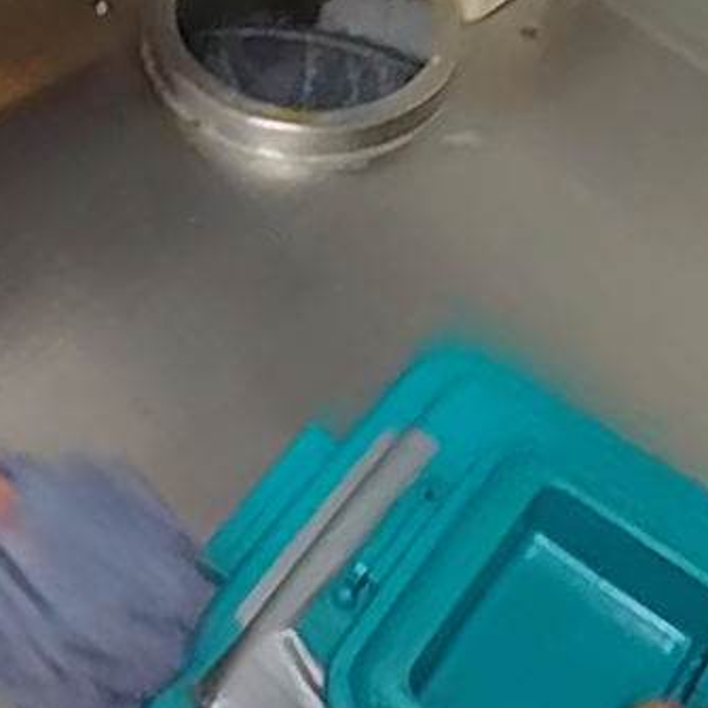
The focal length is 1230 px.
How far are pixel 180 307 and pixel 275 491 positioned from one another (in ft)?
0.541

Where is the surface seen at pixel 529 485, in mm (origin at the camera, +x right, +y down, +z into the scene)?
(83, 61, 604)

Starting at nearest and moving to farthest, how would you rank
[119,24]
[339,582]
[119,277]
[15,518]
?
[15,518] → [339,582] → [119,277] → [119,24]

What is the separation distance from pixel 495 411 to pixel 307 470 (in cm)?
10.5

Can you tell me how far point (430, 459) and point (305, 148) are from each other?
262 mm

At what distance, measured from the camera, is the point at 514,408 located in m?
0.670

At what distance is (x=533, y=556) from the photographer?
62.4 centimetres

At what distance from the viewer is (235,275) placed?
0.784 meters

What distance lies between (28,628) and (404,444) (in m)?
0.229

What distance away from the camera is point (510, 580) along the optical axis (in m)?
0.623

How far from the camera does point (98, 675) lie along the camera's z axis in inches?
20.73

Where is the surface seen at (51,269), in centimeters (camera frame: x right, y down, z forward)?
(-18.6, -5.2, 74.9)

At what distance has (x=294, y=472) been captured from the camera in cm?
66.8

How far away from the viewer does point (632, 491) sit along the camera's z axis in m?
0.644

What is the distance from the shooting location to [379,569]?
23.53 inches

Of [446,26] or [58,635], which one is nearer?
[58,635]

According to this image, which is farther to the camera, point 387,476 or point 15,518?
point 387,476

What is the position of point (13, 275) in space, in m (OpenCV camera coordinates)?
(-0.207, -0.047, 0.741)

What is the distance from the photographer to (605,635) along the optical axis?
23.79 inches

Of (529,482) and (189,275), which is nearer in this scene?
(529,482)

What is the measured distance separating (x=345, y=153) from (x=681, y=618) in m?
0.366

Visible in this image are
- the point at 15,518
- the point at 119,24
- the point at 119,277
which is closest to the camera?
the point at 15,518

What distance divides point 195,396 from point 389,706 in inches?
11.01
